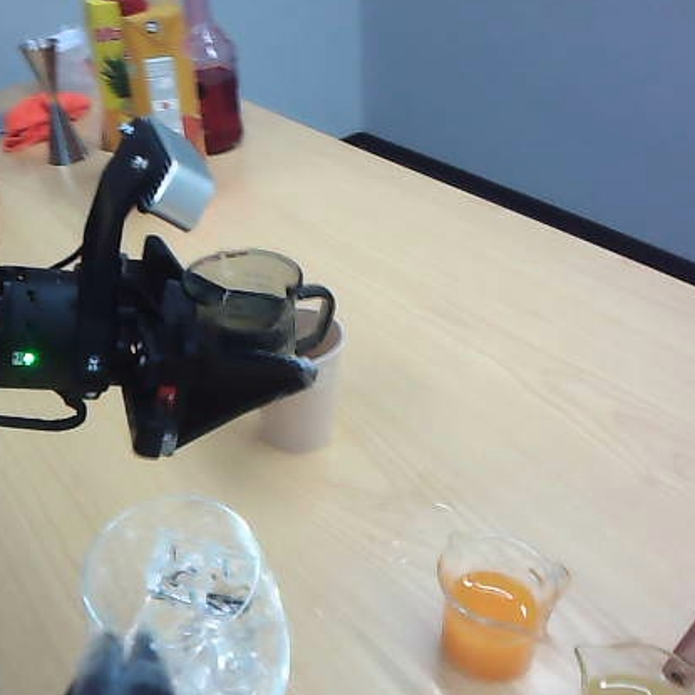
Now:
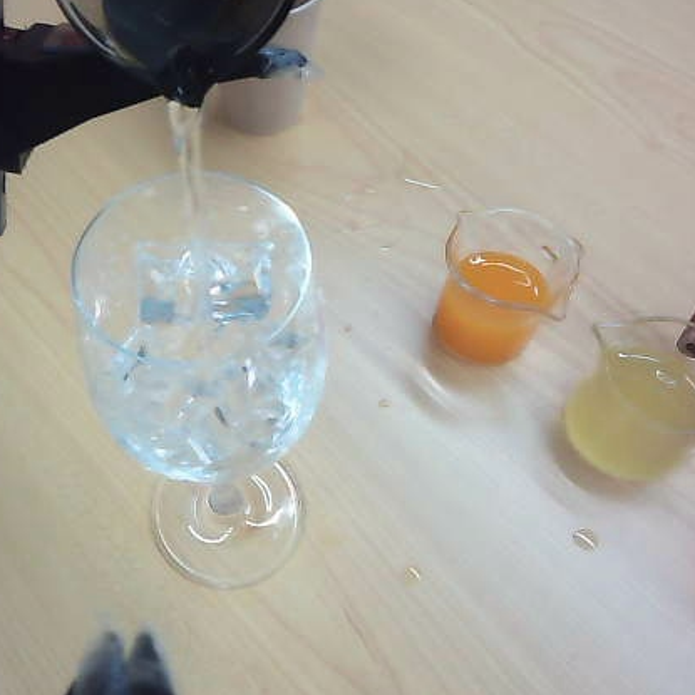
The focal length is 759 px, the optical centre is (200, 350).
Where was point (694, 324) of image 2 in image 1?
[675, 654]
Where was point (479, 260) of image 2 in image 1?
[472, 579]
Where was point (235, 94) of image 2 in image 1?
[274, 417]
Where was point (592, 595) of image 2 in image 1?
out of view
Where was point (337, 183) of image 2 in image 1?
[359, 499]
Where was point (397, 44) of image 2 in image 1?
[417, 383]
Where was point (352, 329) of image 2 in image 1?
[365, 636]
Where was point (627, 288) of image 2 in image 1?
[627, 615]
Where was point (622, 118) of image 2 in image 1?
[619, 454]
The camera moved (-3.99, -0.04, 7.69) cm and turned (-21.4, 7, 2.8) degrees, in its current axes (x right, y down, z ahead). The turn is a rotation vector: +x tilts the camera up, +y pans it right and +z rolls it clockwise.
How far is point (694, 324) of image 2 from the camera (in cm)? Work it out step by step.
Same point in image 1: (675, 654)
Lens distortion: small
Without the rotation = (675, 654) rotated by (21.4, -7, -2.8) degrees = (535, 329)
Shift in x = 535 − 694 = -159 px
Pixels from centre = 535 − 200 = 335 px
Depth = (focal length × move right − pixels from centre × move ahead) / shift = (759 × (-3.99) − 335 × 7.69) / (-159) = (-3028.41 − 2576.15) / (-159) = -5604.56 / (-159) = 35.2 cm
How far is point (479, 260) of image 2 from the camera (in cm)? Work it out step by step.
Same point in image 1: (472, 579)
Lens distortion: small
Without the rotation = (472, 579) rotated by (21.4, -7, -2.8) degrees = (366, 275)
Shift in x = 366 − 479 = -113 px
Pixels from centre = 366 − 200 = 166 px
Depth = (focal length × move right − pixels from centre × move ahead) / shift = (759 × (-3.99) − 166 × 7.69) / (-113) = (-3028.41 − 1276.54) / (-113) = -4304.95 / (-113) = 38.1 cm
